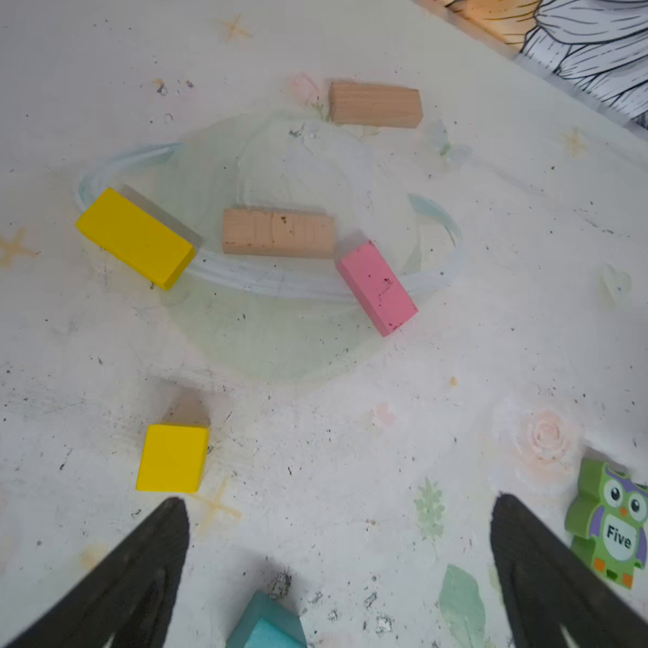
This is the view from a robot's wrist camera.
### Tell me the actual length of the pink bar at (376, 287).
6 cm

### Of the yellow bar at (136, 238) and the teal cube at (268, 622), which has the smaller depth?
The teal cube

### How wide is the pink bar at (376, 287) where the fingers would close on it?
3 cm

### Let me check the distance from the teal cube at (268, 622) to the pink bar at (376, 287).
19 cm

### Measure the width of the yellow bar at (136, 238) from the image.
3 cm

